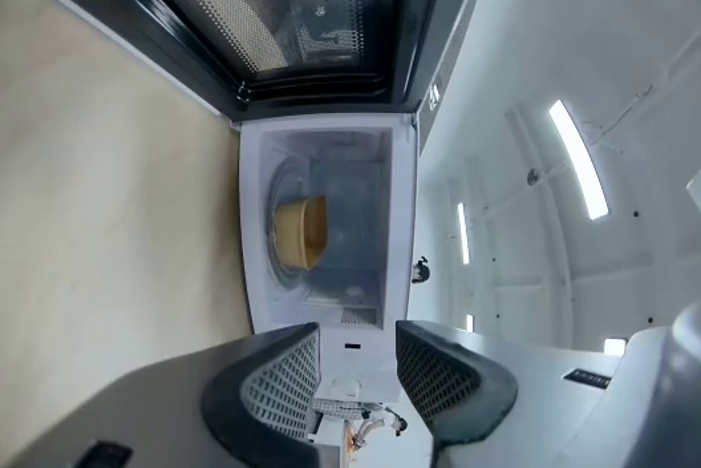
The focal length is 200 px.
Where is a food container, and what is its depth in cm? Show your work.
Position in the image: (300, 234)
Edges: (300, 200), (300, 267)
Size in the image = 267 - 200 = 67 px
Real size: about 10.2 cm
Depth = focal length * real size / size in the image = 200 * 10.2 / 67 = 30.4 cm
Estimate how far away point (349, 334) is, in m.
0.269
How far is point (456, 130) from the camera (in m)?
3.287
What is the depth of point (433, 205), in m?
4.943
